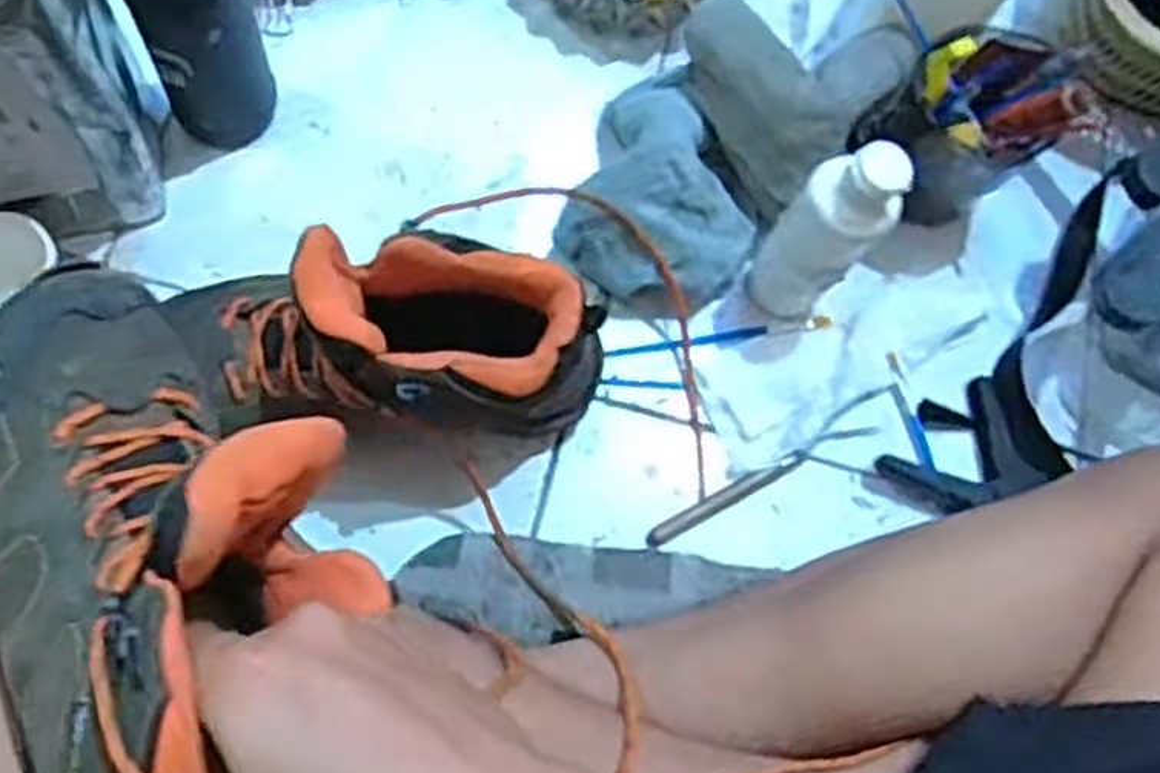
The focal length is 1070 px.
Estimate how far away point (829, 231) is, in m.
0.569
